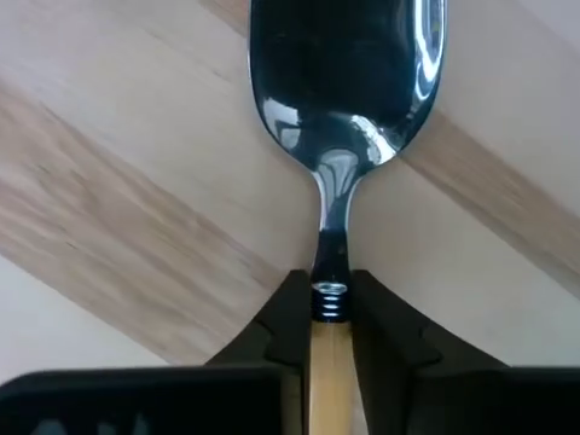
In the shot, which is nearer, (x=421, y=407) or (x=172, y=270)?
(x=421, y=407)

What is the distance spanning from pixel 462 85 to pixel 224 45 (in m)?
0.058

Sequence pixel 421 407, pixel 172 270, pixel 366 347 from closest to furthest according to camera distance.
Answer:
1. pixel 421 407
2. pixel 366 347
3. pixel 172 270

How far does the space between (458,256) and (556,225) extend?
0.087 ft

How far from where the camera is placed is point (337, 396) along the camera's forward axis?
0.100 metres

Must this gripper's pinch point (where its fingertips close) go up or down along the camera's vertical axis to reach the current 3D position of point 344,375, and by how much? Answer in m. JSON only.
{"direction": "down", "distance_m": 0.020}

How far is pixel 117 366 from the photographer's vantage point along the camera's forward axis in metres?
0.113

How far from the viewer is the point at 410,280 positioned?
108 mm

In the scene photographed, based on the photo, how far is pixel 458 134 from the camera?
0.097 metres

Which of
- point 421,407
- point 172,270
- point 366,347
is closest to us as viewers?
point 421,407

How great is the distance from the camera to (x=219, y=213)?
4.01 inches

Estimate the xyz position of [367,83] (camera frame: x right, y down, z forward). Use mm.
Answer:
(17, -30, 88)

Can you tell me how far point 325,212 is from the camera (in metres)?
0.094

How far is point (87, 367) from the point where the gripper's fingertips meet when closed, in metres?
0.075

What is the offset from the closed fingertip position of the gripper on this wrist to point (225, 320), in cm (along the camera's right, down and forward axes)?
(-2.9, 0.9, 0.0)

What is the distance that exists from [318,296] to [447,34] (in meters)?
0.069

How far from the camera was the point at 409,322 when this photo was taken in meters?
0.074

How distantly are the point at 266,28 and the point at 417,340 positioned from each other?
0.073m

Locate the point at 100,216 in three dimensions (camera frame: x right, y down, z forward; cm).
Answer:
(-4.9, 0.0, 10.2)

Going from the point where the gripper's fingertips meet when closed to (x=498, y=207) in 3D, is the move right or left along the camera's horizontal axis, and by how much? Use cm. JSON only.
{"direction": "right", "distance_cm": 4.3}

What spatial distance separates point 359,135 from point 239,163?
0.099ft

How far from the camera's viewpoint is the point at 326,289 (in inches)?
3.73

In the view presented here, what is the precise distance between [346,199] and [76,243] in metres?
0.072

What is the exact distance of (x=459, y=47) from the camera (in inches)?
3.63

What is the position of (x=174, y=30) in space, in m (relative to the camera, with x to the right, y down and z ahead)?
(-0.027, -0.043, 0.091)

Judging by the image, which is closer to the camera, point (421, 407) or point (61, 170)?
point (421, 407)
